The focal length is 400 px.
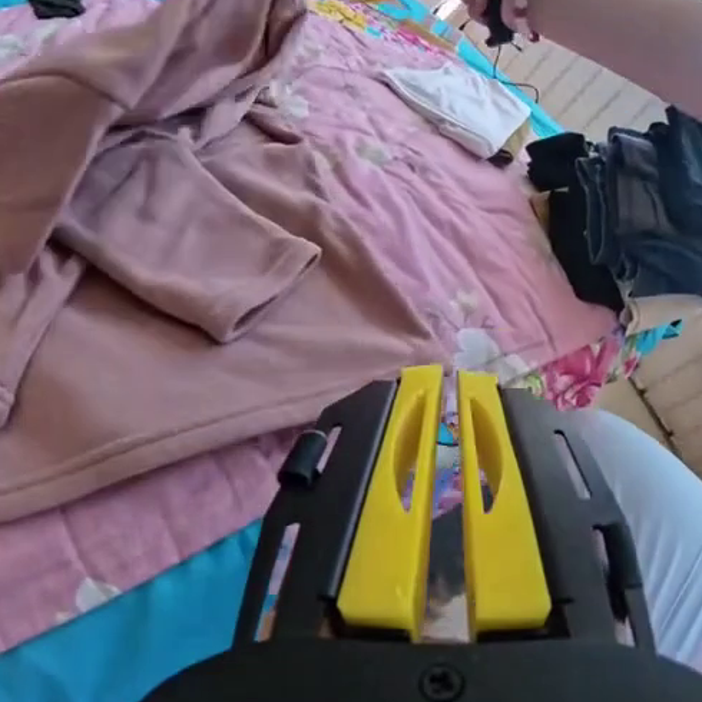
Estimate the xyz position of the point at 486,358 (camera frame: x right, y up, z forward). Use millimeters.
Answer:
(144, -8, 414)

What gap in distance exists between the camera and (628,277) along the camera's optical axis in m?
0.527

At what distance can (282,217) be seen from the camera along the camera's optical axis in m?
0.384

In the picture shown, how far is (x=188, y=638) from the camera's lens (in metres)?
0.209

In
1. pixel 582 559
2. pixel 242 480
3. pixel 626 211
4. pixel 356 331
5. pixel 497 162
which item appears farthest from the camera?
pixel 497 162

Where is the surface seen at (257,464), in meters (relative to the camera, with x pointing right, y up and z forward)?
(-0.066, -0.076, 0.270)

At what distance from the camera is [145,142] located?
1.136ft

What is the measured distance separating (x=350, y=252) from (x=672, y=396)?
1853 millimetres

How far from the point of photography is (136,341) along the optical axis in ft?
0.877

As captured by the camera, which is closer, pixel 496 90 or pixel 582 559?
pixel 582 559

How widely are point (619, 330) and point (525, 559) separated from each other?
683 millimetres

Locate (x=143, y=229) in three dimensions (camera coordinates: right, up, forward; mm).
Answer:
(-175, 98, 311)

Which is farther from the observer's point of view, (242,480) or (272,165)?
(272,165)

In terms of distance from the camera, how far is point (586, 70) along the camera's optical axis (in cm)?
143.2

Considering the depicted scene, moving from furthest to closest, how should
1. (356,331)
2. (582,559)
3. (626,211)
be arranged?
(626,211) → (356,331) → (582,559)

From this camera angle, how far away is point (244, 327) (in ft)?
1.003

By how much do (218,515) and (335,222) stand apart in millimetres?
278

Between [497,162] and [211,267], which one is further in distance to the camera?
[497,162]

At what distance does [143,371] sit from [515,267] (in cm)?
46.3

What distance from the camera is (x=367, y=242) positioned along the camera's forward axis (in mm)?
384

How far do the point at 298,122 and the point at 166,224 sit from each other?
0.913 feet

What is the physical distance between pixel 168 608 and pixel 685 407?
203.0 cm

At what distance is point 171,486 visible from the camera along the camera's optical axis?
23.9 cm
